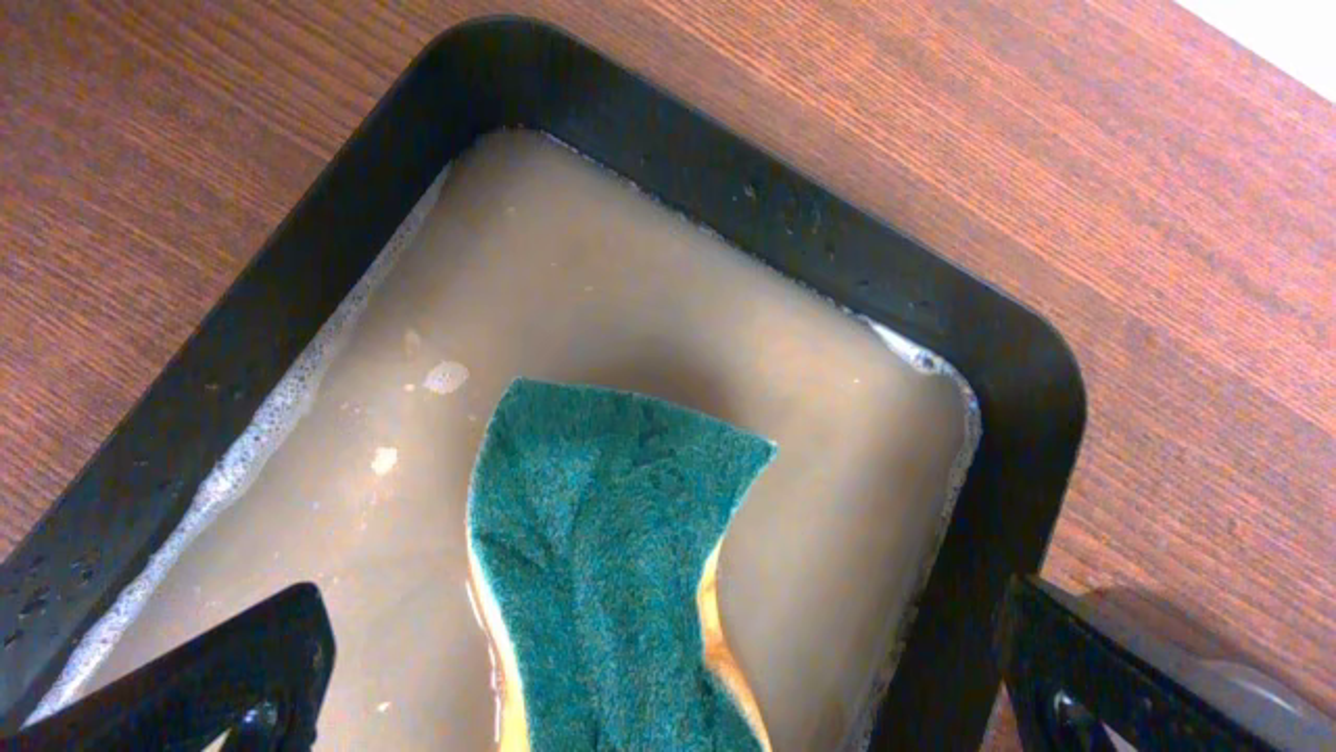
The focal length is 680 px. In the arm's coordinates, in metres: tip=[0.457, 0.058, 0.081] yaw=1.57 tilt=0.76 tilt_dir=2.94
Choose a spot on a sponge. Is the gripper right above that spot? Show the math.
Sponge: pixel (614, 473)
Spot straight below the gripper: (616, 602)
Error right in the picture: about -0.002 m
Error up in the picture: about 0.028 m
Picture right, in the arm's axes = (cos(yaw), sin(yaw)) = (cos(1.57), sin(1.57)) = (0.001, 1.000)
Picture up, in the arm's axes = (-sin(yaw), cos(yaw)) = (-1.000, 0.001)
Move = error right * picture right + error up * picture up = -0.002 * (0.001, 1.000) + 0.028 * (-1.000, 0.001) = (-0.028, -0.002) m
New position = tip + move = (0.457, 0.058) + (-0.028, -0.002) = (0.429, 0.056) m
Distance to move = sqrt((-0.028)^2 + (-0.002)^2) = 0.028 m
Lined up (within 0.02 m)? 0.028 >= 0.02, so no
